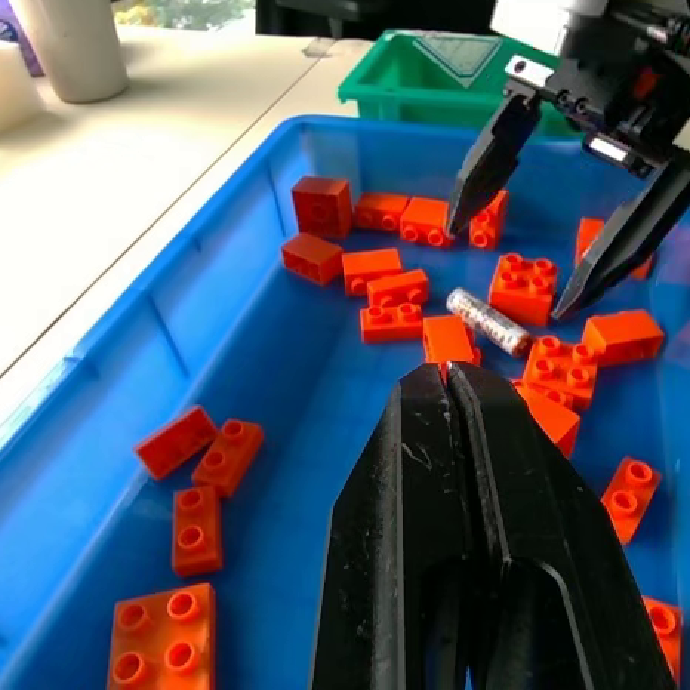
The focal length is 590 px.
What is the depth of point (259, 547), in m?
0.21
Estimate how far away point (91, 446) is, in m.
0.20
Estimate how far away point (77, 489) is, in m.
0.20
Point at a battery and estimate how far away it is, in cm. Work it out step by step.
Position in the image: (487, 319)
Edges: (449, 297), (526, 348)
Apparent size = √((526 − 449)² + (348 − 297)²) = 92 px
Actual size ≈ 4.5 cm
Distance from the camera = focal length × actual size / apparent size = 590 × 4.5 / 92 = 28.9 cm
